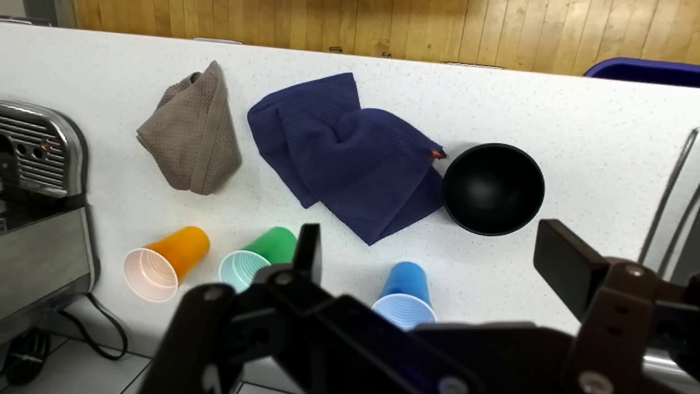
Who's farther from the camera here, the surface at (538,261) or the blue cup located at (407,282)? It would be the blue cup located at (407,282).
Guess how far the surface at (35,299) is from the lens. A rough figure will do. Depth: 0.67 metres.
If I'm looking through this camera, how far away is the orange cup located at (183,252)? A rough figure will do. It's roughly 0.62 metres from the lens.
